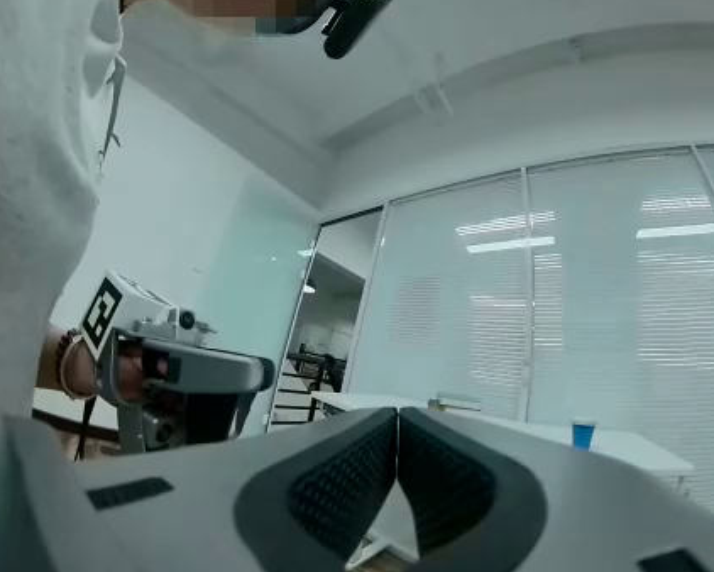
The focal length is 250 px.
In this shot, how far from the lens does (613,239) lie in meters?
0.88

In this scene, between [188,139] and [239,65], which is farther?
[239,65]

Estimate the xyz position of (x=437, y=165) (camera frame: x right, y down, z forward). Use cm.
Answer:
(61.2, -95.8, 182.9)

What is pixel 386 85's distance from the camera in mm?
1981

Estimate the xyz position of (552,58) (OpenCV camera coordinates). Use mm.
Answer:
(1575, -1961, 1320)

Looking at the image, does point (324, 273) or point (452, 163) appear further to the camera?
point (324, 273)

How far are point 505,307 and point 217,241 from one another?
6.779 ft

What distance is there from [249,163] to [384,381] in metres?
2.12

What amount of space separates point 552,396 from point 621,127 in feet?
5.54

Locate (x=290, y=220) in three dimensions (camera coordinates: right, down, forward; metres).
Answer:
(-0.641, -0.610, 2.399)

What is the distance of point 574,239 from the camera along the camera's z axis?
102.5 centimetres

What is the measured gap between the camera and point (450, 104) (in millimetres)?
2009

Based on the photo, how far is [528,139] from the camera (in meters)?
1.35

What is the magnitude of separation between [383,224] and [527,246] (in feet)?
3.57

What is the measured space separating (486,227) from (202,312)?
2.07 metres

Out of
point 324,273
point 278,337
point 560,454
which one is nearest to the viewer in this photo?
point 560,454

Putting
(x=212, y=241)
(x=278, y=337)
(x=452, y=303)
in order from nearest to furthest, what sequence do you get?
1. (x=452, y=303)
2. (x=212, y=241)
3. (x=278, y=337)

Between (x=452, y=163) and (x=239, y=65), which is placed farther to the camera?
(x=239, y=65)

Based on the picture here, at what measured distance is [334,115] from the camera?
95.27 inches

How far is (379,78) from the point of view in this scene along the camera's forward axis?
1.94m

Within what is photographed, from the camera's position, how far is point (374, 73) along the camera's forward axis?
1912 millimetres

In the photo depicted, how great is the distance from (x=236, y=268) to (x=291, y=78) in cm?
189.8

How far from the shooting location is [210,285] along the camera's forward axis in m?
1.90
